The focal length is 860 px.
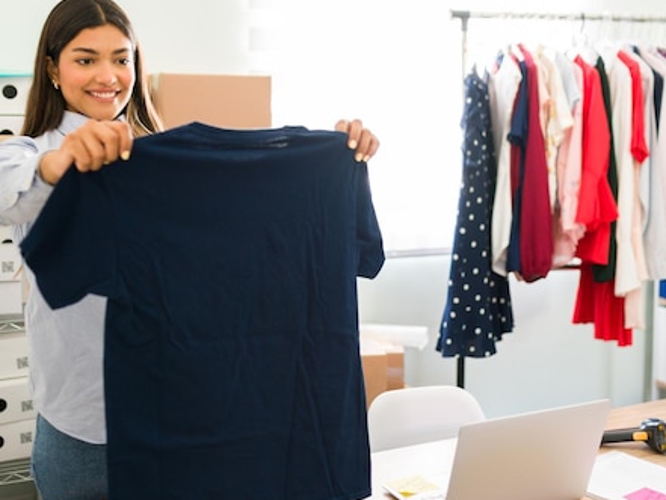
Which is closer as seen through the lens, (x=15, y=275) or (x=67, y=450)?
(x=67, y=450)

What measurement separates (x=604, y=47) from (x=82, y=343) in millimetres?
2494

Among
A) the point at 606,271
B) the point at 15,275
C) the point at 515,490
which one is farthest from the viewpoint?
the point at 606,271

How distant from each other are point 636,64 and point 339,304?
2194mm

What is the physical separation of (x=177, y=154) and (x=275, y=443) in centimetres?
47

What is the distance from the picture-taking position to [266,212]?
1.36m

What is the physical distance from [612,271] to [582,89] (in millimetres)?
664

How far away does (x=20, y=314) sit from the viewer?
2.63 meters

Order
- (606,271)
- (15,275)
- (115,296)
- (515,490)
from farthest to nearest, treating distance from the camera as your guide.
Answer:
(606,271)
(15,275)
(515,490)
(115,296)

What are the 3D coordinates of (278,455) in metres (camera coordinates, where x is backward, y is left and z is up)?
(-1.37, 0.09, -0.33)

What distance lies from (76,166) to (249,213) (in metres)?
0.27

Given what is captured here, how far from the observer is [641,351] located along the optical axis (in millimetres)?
4316

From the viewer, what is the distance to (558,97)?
119 inches

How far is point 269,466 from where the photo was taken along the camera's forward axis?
1359 millimetres

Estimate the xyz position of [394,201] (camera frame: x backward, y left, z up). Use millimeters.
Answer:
(-3585, -258, 201)

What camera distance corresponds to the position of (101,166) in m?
1.23

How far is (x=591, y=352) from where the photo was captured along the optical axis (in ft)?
13.8

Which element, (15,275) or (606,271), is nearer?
(15,275)

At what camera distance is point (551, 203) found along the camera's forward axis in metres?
3.05

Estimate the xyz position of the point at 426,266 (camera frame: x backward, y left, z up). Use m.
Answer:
(-3.75, -0.41, -0.07)

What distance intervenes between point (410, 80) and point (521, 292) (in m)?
1.14

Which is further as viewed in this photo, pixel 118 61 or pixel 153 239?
pixel 118 61

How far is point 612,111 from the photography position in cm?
313
